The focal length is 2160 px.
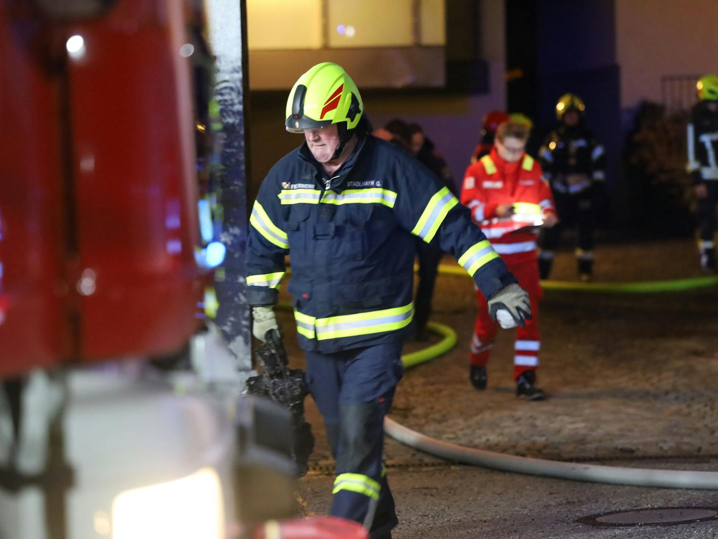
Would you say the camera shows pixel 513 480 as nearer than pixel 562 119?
Yes

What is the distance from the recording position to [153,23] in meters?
3.46

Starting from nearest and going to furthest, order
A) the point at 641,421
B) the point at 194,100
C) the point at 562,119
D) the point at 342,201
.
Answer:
the point at 194,100 → the point at 342,201 → the point at 641,421 → the point at 562,119

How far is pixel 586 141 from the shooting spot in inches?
866

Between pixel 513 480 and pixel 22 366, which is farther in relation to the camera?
pixel 513 480

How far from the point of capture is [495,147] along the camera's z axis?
13.3 meters

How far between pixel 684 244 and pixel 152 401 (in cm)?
2751

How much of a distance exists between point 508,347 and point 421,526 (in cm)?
819

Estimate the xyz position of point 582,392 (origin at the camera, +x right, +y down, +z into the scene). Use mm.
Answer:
(1394, 768, 13479)

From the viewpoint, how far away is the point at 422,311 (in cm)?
1727

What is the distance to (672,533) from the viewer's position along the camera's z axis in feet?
26.7

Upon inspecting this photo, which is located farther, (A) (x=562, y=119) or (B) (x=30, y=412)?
(A) (x=562, y=119)

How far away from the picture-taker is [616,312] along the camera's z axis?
1949 cm

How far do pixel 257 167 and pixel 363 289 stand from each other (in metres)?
27.0

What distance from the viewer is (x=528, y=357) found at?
1293cm

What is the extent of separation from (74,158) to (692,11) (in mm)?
33418

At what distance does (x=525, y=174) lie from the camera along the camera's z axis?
13.2 m

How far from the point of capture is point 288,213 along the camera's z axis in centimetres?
770

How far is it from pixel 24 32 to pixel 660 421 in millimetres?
9015

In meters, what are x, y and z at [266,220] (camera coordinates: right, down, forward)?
(-0.34, -0.18, 7.96)

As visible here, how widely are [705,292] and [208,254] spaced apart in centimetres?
1770

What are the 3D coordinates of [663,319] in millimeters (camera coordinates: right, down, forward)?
(2607, 428, 18474)

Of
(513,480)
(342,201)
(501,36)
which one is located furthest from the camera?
(501,36)
